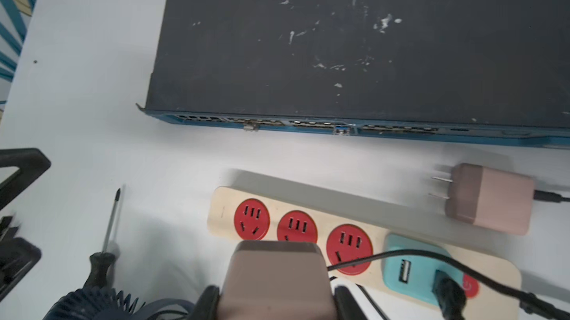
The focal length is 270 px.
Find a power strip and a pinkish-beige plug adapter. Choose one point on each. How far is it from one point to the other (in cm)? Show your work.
Power strip: pixel (243, 213), depth ~ 25.3 cm
Pinkish-beige plug adapter: pixel (490, 195), depth ~ 19.1 cm
Difference in the image plane ~ 18.8 cm
Depth difference = 25.3 - 19.1 = 6.2 cm
Distance = sqrt(difference in the image plane**2 + depth difference**2) = sqrt(18.8**2 + 6.2**2) = 19.8 cm
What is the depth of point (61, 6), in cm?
47.1
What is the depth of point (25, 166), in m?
0.166
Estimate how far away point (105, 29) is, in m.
0.417
